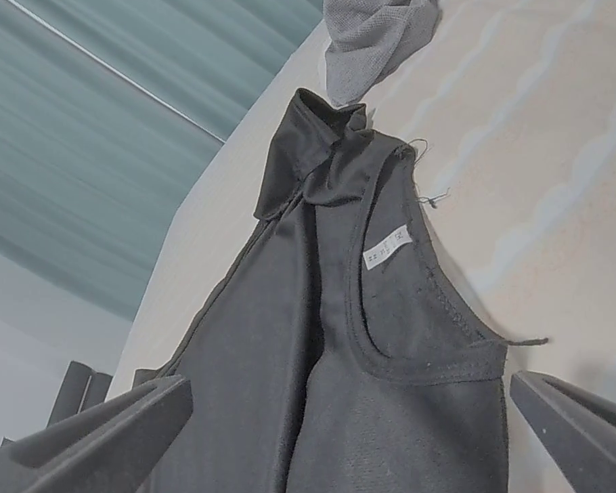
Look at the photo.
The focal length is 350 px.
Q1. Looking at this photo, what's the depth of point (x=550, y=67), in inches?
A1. roughly 6.5in

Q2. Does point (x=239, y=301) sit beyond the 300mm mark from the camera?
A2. yes

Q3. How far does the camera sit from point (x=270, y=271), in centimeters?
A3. roughly 34.2cm

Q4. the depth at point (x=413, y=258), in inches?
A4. roughly 7.2in

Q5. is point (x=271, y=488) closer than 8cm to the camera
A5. no

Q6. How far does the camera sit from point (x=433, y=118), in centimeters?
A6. roughly 24.4cm

